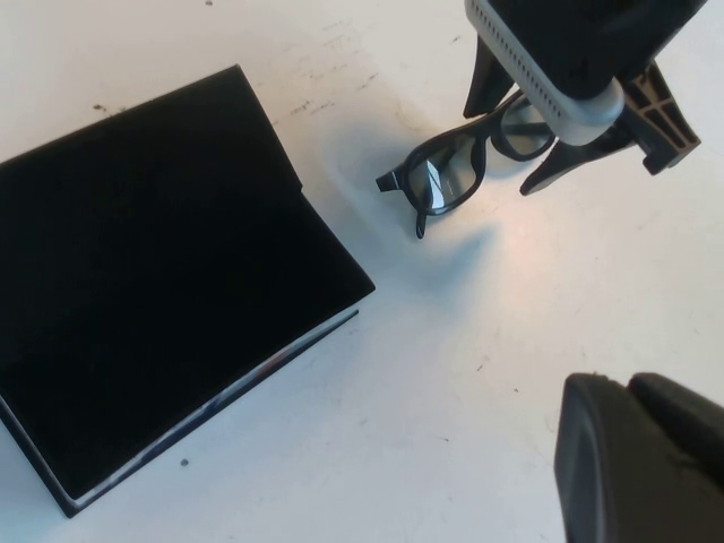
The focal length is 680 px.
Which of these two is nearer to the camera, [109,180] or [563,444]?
[563,444]

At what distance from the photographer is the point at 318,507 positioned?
1.053ft

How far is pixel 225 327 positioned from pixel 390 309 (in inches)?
4.04

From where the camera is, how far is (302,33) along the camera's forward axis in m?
0.437

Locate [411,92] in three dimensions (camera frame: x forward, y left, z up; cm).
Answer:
(44.3, -3.4, 12.2)

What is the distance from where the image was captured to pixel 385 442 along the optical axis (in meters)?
0.343

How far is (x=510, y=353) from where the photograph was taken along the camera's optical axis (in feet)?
1.260

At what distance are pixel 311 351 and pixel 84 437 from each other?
0.119 m

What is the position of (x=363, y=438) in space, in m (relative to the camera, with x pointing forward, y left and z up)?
(0.341, -0.003, -0.079)

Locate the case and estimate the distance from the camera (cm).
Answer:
(160,307), 30.0 cm

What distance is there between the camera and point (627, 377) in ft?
1.307

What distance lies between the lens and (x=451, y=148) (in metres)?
0.401

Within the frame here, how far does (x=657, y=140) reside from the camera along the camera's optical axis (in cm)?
29.7

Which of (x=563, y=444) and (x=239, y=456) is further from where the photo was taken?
(x=239, y=456)

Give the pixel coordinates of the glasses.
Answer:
[444, 177]

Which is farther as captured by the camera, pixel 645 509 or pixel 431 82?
pixel 431 82

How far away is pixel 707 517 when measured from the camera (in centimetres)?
6.7

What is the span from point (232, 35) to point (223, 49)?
13 mm
